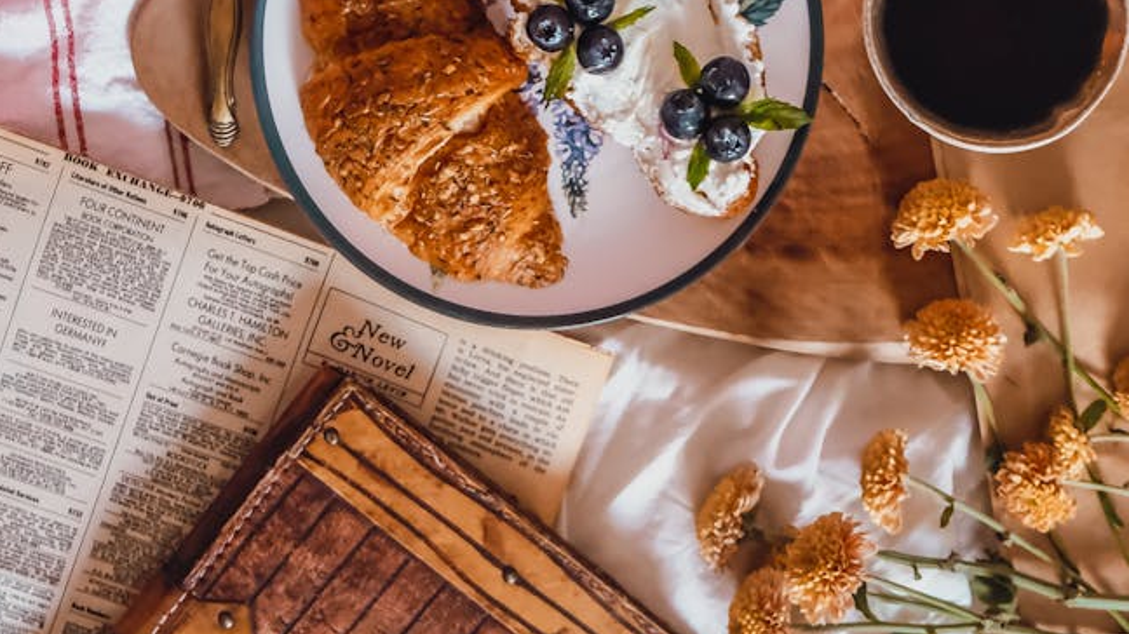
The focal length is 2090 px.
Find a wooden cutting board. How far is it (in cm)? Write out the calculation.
Pixel: (835, 164)
Opposite edges: (141, 0), (929, 152)
Size in the image = sqrt((929 - 141)^2 + (152 - 0)^2) = 803 px
Physical size ≈ 28.1 cm
Depth = focal length * physical size / size in the image = 2090 * 28.1 / 803 = 73.1 cm
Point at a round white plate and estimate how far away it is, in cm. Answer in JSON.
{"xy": [582, 162], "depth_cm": 72.3}
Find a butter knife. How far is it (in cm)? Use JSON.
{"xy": [227, 30], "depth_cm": 72.7}
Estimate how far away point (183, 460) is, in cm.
75.9
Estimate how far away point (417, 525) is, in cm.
74.1
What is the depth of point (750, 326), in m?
0.734
